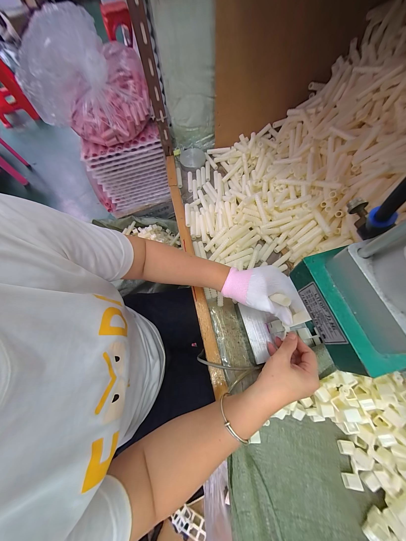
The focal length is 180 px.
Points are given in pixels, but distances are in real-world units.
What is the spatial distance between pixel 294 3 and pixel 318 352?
60.6 cm

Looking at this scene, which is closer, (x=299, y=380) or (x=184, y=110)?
(x=299, y=380)

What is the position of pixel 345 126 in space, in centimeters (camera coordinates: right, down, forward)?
(37.4, -37.8, 46.7)

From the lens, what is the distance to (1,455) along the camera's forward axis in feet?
0.436

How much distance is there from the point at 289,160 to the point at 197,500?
107.4 centimetres

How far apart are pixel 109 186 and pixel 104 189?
3.0 cm

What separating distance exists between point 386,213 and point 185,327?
449 mm

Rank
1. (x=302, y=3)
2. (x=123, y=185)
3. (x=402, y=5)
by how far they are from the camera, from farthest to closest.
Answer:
(x=123, y=185)
(x=402, y=5)
(x=302, y=3)

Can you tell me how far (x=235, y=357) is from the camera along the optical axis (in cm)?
38.8

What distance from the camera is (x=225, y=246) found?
459mm

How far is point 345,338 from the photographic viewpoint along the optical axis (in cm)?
12.9

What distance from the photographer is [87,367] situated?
20.9 centimetres

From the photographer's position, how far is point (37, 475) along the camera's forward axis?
0.144 m

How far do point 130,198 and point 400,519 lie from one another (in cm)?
106.4

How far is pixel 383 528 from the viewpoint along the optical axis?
260 mm

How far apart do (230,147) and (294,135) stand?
193mm

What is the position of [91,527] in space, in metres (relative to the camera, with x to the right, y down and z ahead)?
(-0.107, 0.245, 0.170)

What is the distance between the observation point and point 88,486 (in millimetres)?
175

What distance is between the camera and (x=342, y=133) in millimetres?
455

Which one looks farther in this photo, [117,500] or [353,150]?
[353,150]

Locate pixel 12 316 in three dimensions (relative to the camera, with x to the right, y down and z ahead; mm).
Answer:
(-170, 41, 159)

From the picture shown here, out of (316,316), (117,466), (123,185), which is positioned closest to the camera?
(316,316)

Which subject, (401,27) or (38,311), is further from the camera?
(401,27)
